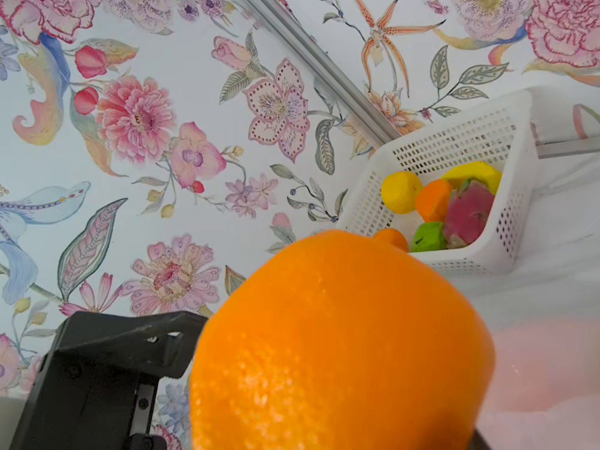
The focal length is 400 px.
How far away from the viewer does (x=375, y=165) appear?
2.582 ft

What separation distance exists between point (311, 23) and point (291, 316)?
752 millimetres

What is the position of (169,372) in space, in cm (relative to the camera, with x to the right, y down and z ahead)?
(-6.7, 7.2, 22.0)

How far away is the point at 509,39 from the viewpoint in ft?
1.671

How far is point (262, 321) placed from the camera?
0.261 feet

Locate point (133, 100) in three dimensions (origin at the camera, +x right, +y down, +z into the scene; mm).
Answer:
(-267, -190, 685)

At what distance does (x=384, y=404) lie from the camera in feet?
0.229

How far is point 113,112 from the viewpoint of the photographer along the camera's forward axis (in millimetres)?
673

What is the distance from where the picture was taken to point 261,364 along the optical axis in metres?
0.075

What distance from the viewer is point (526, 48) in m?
0.505

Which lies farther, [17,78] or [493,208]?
[17,78]

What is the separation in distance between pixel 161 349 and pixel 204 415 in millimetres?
140

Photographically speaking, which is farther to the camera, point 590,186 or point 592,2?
point 590,186

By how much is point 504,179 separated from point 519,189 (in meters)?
0.060

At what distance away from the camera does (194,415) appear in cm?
7.9

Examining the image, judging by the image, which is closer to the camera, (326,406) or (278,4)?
(326,406)

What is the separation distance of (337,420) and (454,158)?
2.230 feet

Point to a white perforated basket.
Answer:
(521, 182)
